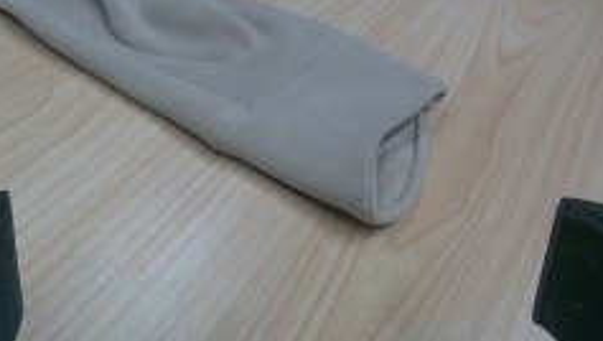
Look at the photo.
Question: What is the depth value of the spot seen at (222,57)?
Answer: 227 mm

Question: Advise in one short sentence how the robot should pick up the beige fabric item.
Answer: Pinch a fold of the soft fabric between the fingers and lift it gently.

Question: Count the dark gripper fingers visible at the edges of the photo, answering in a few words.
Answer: Two gripper fingers

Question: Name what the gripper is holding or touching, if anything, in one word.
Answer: Nothing

